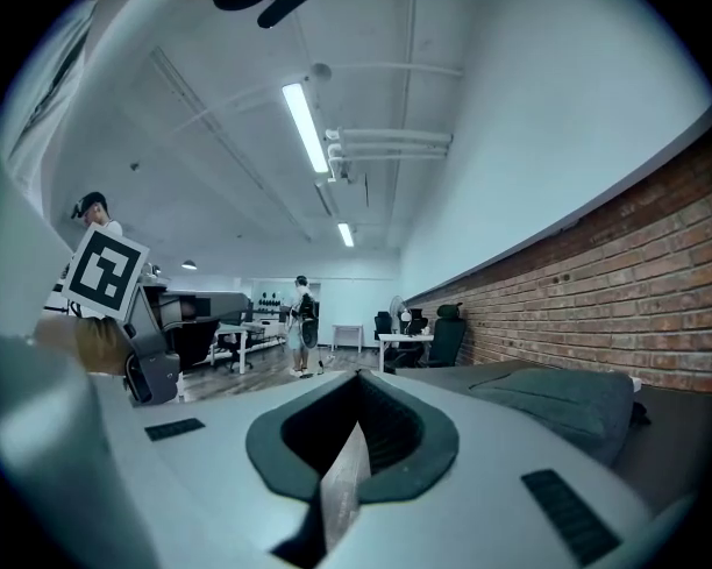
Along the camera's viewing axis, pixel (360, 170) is 240 cm out.
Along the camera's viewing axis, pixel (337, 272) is 483 cm out.
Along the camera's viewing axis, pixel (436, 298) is 242 cm out.
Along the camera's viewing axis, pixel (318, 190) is 237 cm out.
